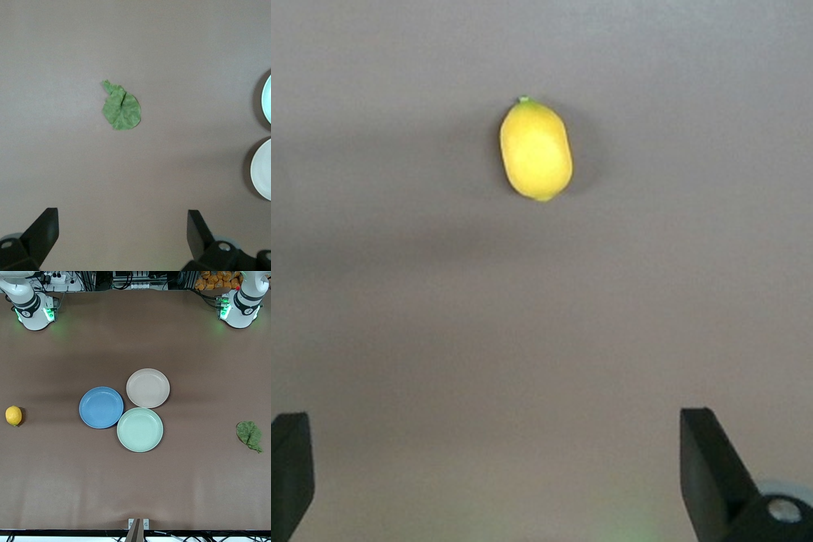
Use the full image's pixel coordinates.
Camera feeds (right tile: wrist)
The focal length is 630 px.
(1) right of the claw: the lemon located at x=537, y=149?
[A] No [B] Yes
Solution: B
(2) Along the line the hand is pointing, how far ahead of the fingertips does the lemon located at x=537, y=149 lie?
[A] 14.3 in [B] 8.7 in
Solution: A
